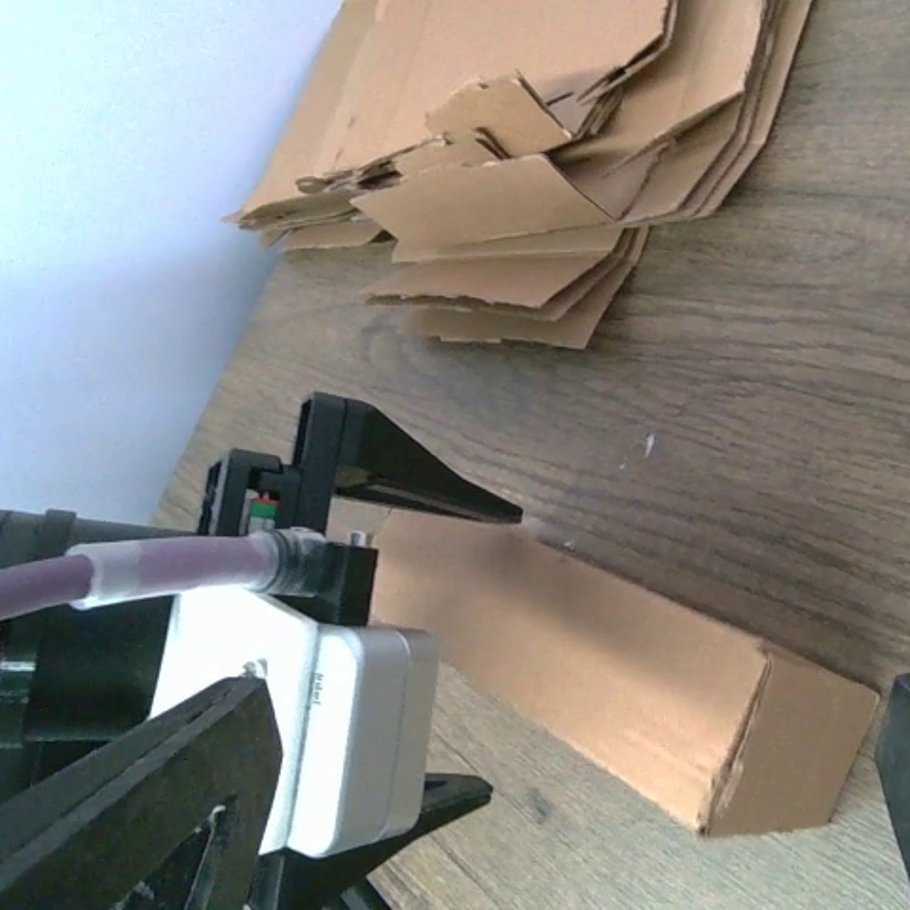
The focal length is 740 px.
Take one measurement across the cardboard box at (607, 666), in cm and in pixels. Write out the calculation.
True span ≈ 5.1 cm
Edge pixels: (572, 746), (642, 590)
Span in pixels = √((642 - 572)² + (746 - 590)²) = 171 px
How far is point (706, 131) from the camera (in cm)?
38.3
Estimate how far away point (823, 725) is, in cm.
23.2
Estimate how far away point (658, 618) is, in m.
0.220
